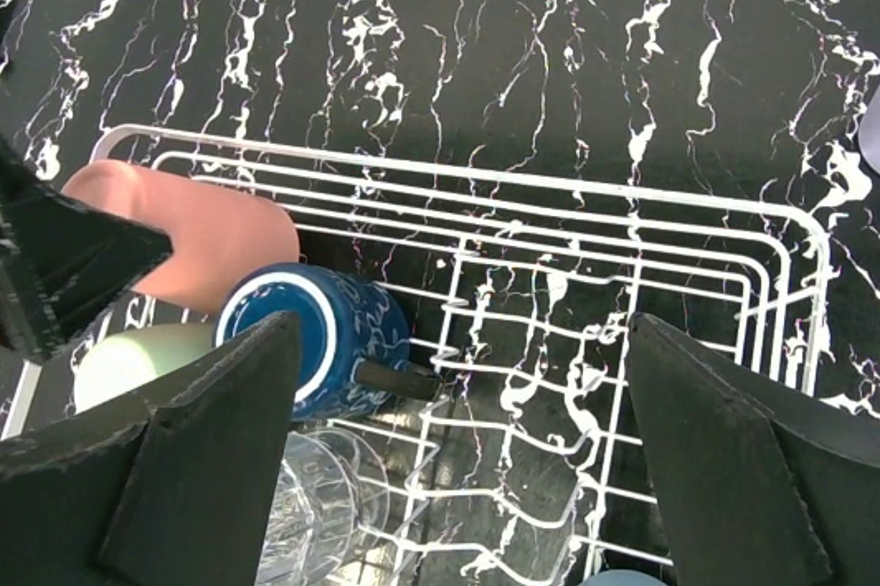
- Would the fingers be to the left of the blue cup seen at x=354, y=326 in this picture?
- No
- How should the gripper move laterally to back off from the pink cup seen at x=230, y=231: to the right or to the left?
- Right
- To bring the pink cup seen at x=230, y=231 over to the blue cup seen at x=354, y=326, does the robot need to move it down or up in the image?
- Down
